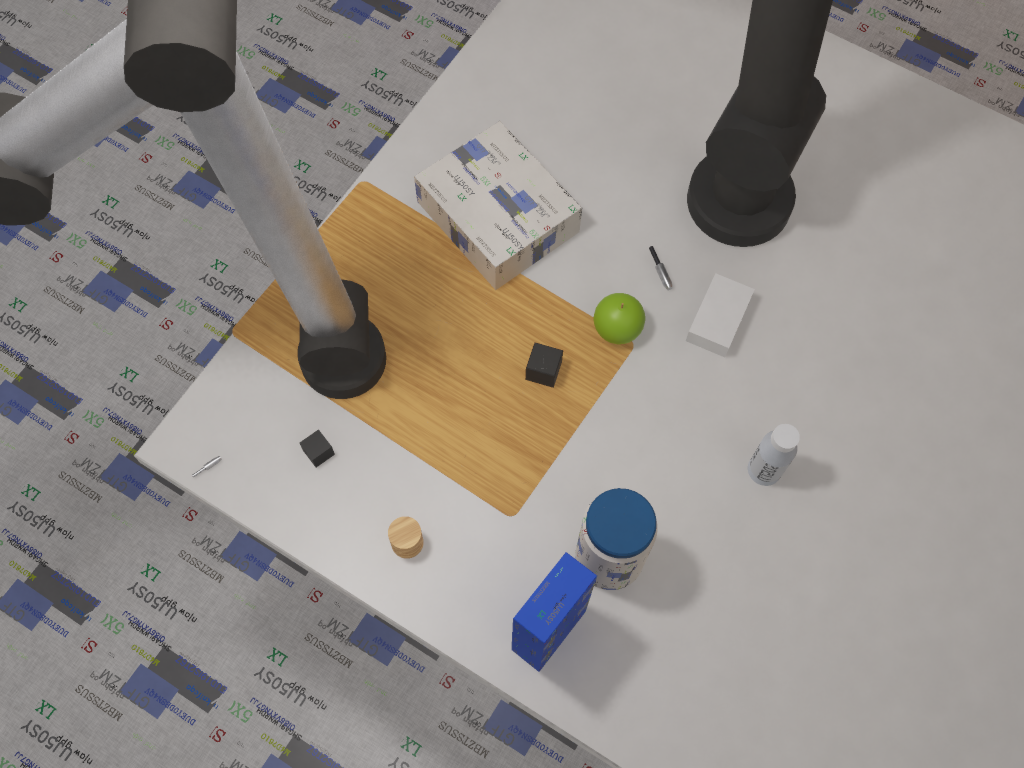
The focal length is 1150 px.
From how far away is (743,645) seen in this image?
1323mm

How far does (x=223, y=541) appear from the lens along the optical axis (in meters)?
2.296

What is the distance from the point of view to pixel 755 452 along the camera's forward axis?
136.7 centimetres

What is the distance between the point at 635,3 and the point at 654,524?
852 mm

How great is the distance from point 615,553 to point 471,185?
21.39 inches

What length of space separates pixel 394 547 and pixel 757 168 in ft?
2.046

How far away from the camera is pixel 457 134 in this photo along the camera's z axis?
1.598 metres

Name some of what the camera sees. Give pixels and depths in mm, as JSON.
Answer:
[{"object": "plug", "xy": [661, 270], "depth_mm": 1502}, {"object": "cylinder", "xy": [405, 537], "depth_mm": 1323}]

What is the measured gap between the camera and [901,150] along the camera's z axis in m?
1.595

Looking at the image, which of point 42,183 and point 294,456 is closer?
point 42,183

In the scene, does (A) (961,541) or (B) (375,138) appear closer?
(A) (961,541)

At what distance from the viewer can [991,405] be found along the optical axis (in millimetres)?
1444

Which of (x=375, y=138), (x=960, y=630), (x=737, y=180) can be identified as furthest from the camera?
(x=375, y=138)

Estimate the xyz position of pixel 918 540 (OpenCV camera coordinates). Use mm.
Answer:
(486, 187, 1374)

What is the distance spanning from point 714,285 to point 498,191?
304mm

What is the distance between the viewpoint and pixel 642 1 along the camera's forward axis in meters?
1.694

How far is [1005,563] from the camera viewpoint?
1364 millimetres

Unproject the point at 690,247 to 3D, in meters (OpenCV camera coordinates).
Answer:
(0.238, -0.182, 1.530)
